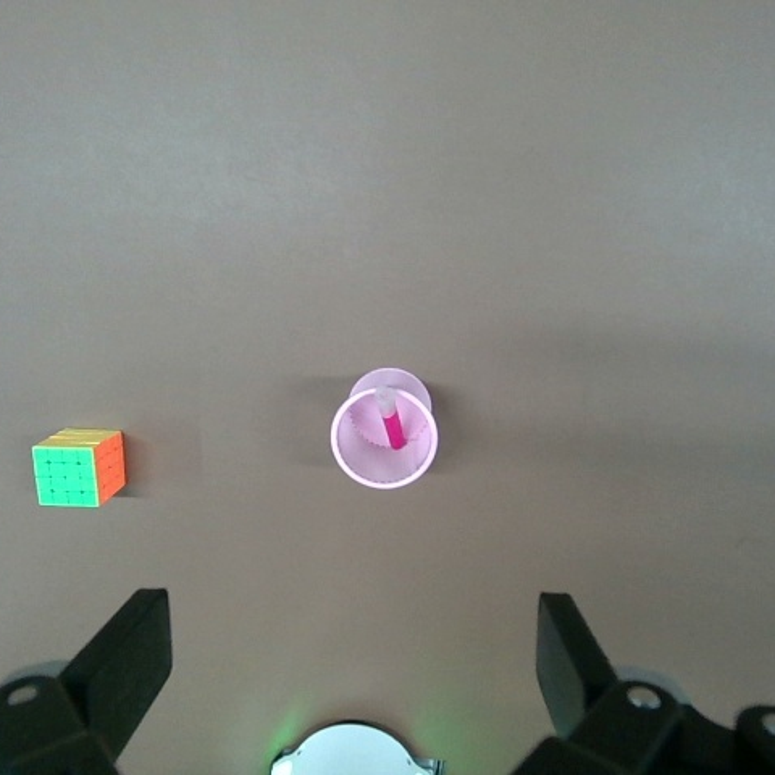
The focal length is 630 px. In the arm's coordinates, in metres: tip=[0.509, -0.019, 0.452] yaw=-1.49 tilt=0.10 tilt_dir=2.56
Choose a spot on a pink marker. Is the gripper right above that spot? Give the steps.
Pink marker: at (383, 394)
Where the gripper would land: (407, 398)
Gap right in the image: about -0.019 m
Gap up in the image: about 0.005 m
Image right, in the arm's axes = (cos(yaw), sin(yaw)) = (cos(-1.49), sin(-1.49)) = (0.081, -0.997)
Image up, in the arm's axes = (-sin(yaw), cos(yaw)) = (0.997, 0.081)
Move = gap right * image right + gap up * image up = -0.019 * (0.081, -0.997) + 0.005 * (0.997, 0.081) = (0.003, 0.019) m
Goal = tip + move = (0.509, -0.019) + (0.003, 0.019) = (0.512, 0.000) m
Distance to move = sqrt(0.003^2 + 0.019^2) = 0.019 m
Lined up (within 0.02 m)? 0.019 < 0.02, so yes
